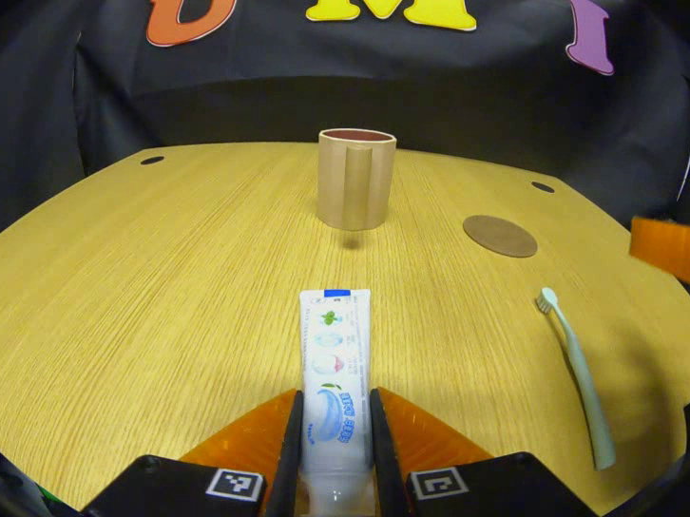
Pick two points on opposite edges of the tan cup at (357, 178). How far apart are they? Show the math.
Physical size ≈ 6.9 cm
Edges: (318, 178), (391, 179)
Size in the image = √((391 - 318)² + (179 - 178)²) = 73 px
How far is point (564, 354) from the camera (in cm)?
17.8
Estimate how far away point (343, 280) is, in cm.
23.8
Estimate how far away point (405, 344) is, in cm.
18.9
